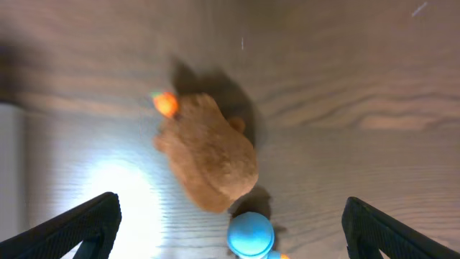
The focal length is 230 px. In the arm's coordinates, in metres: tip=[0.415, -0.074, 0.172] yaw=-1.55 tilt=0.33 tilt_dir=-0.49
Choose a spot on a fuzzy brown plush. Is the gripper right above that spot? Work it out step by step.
Fuzzy brown plush: pixel (206, 147)
Where the gripper would land: (207, 153)
Error right in the picture ~ -0.001 m
Error up in the picture ~ 0.004 m
Picture right, in the arm's axes = (cos(yaw), sin(yaw)) = (cos(-1.55), sin(-1.55)) = (0.021, -1.000)
Picture up, in the arm's axes = (-sin(yaw), cos(yaw)) = (1.000, 0.021)
Move = error right * picture right + error up * picture up = -0.001 * (0.021, -1.000) + 0.004 * (1.000, 0.021) = (0.004, 0.001) m
Goal = tip + move = (0.415, -0.074) + (0.004, 0.001) = (0.419, -0.073) m
Distance to move = sqrt(0.004**2 + 0.001**2) = 0.004 m
Lined up (within 0.02 m)? 0.004 < 0.02, so yes
